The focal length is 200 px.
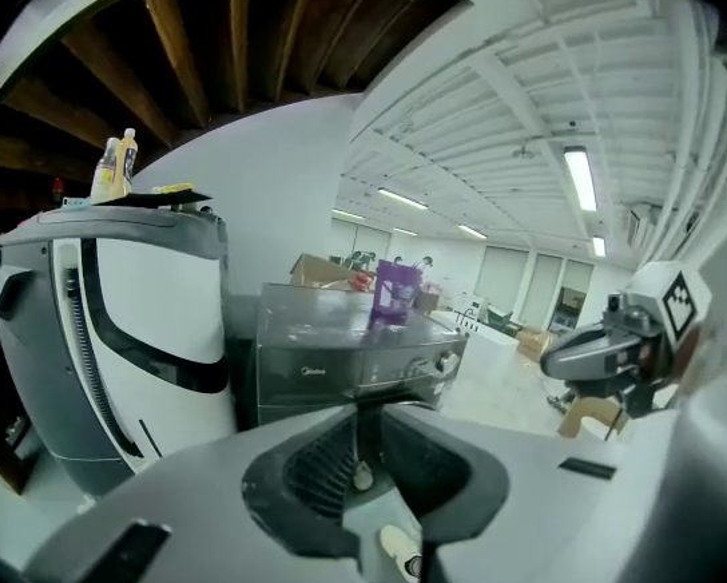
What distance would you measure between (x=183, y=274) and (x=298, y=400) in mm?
381

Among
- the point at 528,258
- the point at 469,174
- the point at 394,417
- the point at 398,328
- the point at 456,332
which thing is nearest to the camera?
the point at 394,417

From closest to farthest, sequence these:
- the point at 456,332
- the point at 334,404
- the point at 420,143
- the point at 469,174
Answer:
the point at 334,404, the point at 456,332, the point at 420,143, the point at 469,174

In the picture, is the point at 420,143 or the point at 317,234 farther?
the point at 420,143

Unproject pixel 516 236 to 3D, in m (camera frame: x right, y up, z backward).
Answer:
(4.057, 1.534, -4.532)

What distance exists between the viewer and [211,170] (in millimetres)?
1200

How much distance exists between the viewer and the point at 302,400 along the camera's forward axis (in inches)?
14.95

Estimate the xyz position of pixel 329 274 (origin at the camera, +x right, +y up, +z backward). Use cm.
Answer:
(-24.9, 12.3, -145.9)

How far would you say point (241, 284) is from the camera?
1.516 metres

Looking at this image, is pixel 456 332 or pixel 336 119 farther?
pixel 336 119

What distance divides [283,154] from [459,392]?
10.453 feet

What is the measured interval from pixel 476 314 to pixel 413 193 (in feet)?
11.268

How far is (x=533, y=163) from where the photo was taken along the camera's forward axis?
183.0cm

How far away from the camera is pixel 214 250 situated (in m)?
0.498

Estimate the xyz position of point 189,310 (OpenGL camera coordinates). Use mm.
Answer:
(-419, -41, -395)

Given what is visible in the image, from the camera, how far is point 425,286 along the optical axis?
530.5cm

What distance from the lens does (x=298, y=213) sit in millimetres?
1654

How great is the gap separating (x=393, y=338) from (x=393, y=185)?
4376 mm

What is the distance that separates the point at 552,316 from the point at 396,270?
5908 mm

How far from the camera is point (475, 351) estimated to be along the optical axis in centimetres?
289.3

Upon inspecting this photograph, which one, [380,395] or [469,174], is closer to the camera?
[380,395]

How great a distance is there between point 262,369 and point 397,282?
0.476 m

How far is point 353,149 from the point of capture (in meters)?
2.929
